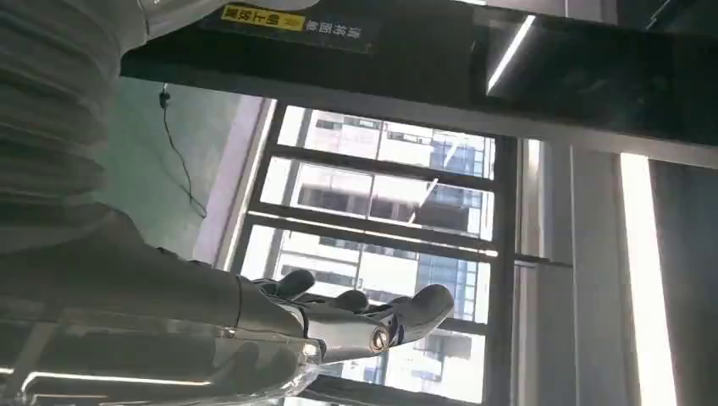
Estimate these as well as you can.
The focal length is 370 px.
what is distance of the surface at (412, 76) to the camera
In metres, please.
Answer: 0.38 m.
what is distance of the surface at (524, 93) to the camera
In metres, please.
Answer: 0.38 m.
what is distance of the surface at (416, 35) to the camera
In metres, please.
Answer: 0.39 m.
